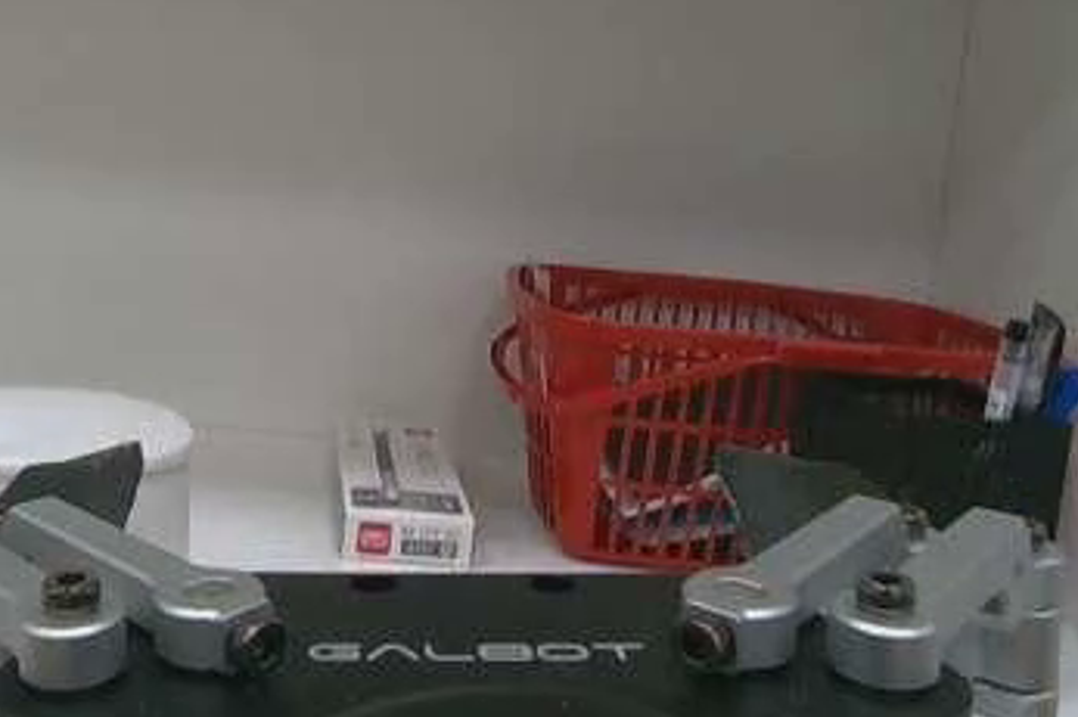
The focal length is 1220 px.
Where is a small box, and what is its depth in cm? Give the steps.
Position in the image: (405, 513)
Edges: (343, 496), (467, 496)
Apparent size = 467 - 343 = 124 px
Actual size: about 5.9 cm
Depth = focal length * actual size / apparent size = 1220 * 5.9 / 124 = 58.0 cm
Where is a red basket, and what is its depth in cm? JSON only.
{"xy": [641, 374], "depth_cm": 52.7}
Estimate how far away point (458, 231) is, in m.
0.70
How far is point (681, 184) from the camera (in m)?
0.70
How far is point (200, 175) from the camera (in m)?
0.70
